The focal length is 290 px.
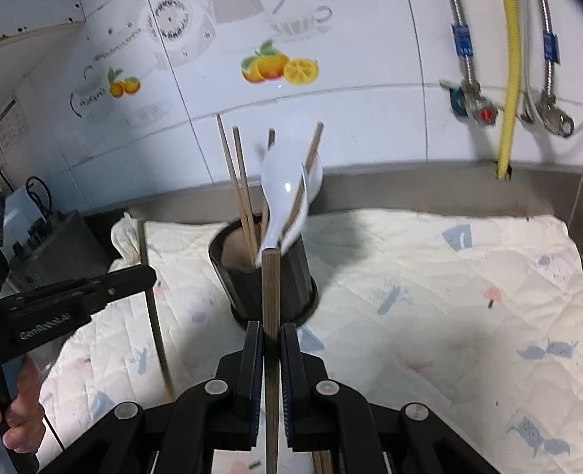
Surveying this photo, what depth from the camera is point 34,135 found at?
1.370 ft

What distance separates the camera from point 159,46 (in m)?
0.32

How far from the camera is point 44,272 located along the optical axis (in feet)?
1.15

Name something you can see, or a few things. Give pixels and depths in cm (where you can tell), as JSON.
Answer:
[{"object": "yellow hose", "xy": [511, 68]}, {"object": "holder", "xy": [301, 286], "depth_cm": 31.9}]

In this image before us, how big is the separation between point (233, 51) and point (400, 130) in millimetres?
245

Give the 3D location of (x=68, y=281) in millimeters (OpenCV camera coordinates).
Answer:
(-180, 34, 182)

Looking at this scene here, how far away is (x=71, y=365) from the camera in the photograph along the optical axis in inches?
12.93

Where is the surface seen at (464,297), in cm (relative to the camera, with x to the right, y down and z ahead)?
(21.5, 7.1, 30.8)

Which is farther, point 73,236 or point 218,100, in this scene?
point 73,236

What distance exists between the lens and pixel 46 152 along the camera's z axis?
17.52 inches

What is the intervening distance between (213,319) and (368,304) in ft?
0.67

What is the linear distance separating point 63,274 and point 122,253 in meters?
0.12

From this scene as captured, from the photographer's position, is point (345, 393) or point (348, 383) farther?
point (348, 383)

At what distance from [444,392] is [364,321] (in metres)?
0.13

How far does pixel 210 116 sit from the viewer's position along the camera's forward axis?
382mm

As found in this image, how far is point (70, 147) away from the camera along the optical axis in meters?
0.43

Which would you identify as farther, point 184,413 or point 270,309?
point 270,309

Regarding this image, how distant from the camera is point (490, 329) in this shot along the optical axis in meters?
0.27
